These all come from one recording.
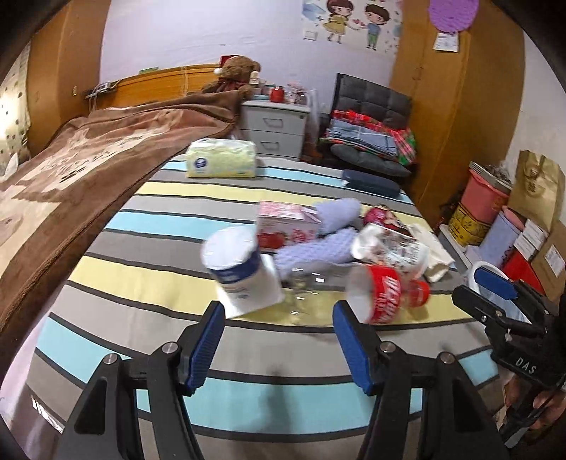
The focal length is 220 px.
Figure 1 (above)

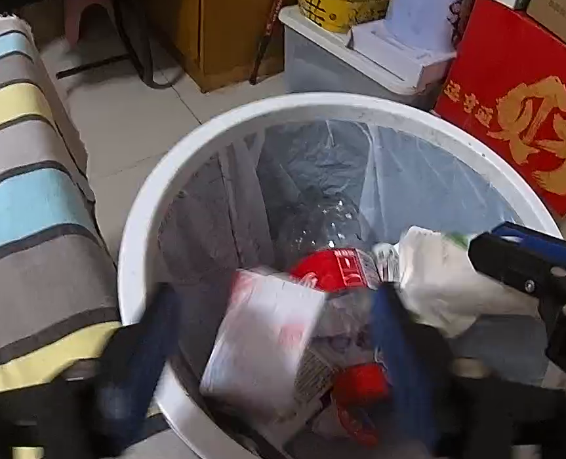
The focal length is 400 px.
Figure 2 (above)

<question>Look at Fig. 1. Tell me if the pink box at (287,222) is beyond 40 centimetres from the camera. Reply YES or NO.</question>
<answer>NO</answer>
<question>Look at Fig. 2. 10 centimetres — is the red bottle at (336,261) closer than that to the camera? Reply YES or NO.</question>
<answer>NO</answer>
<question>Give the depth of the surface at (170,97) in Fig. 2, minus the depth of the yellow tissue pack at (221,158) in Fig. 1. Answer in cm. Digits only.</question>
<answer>65.9</answer>
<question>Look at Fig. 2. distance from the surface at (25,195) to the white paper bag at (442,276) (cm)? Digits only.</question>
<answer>20.9</answer>
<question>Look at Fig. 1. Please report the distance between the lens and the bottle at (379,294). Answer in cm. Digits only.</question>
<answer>16.6</answer>
